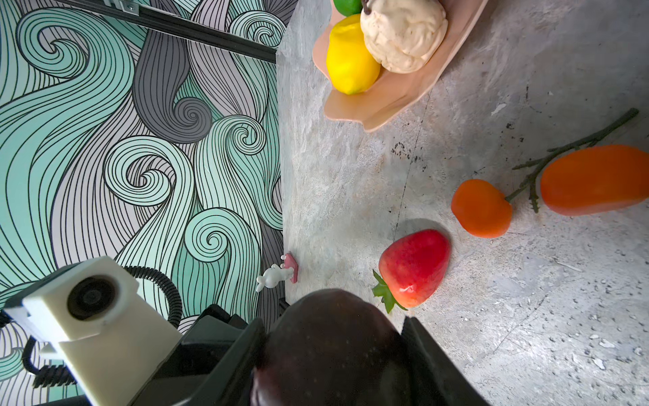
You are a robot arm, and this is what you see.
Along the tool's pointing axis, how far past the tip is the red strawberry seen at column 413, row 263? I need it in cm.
Projected onto the approach axis, the distance from the fingertips to the red strawberry seen at column 413, row 263 comes to 10.1 centimetres.

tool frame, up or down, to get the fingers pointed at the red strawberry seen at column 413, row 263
In the gripper's frame, the vertical direction toward the red strawberry seen at column 413, row 263 is down.

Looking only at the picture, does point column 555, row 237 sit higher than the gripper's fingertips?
Yes.

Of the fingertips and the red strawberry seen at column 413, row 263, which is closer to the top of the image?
The red strawberry seen at column 413, row 263 is closer to the top edge than the fingertips.

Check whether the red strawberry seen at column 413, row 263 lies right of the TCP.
Yes.

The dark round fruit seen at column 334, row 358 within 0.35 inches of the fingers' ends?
No.

